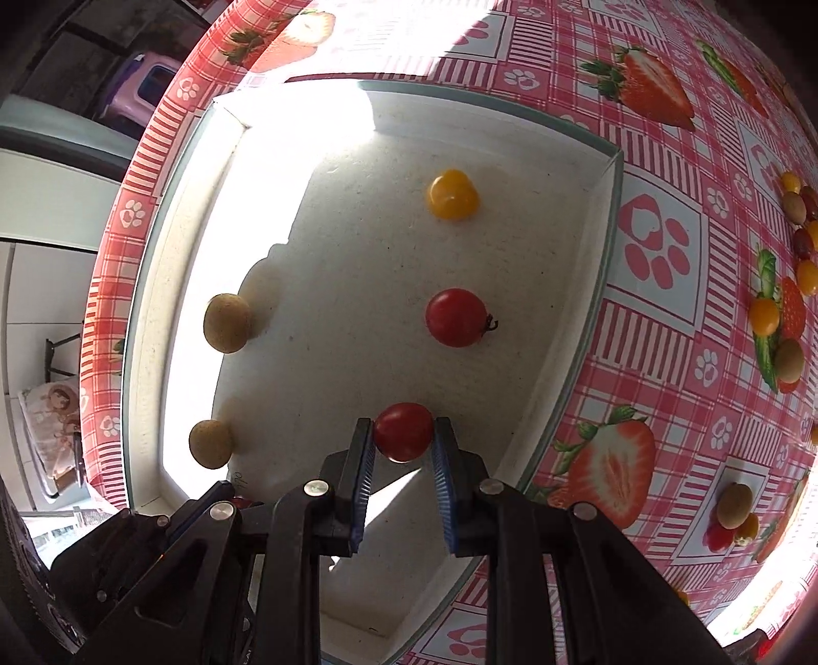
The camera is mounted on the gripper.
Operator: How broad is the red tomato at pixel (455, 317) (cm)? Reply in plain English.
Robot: Close to 2.2 cm.
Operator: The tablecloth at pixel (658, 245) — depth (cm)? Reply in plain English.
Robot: Approximately 10.3 cm.
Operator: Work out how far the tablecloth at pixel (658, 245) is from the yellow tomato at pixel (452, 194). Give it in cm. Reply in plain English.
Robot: It's about 10.0 cm.
